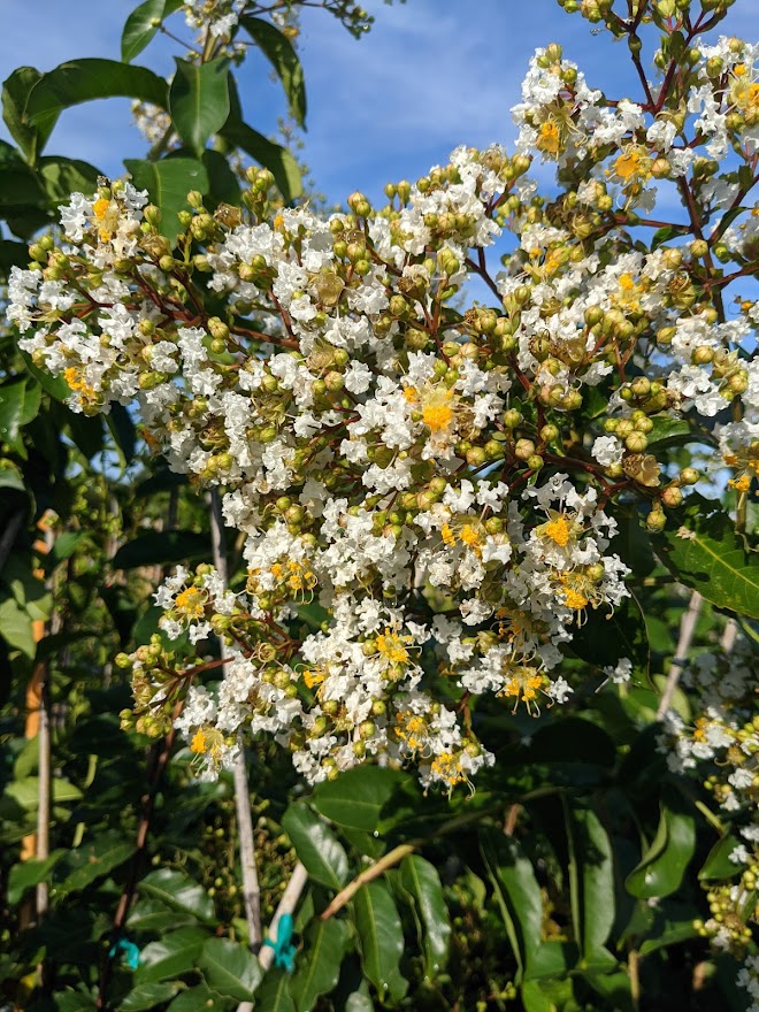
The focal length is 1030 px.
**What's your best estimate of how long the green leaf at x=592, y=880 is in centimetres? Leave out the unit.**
8.5

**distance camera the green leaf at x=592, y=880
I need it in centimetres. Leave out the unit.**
60.2

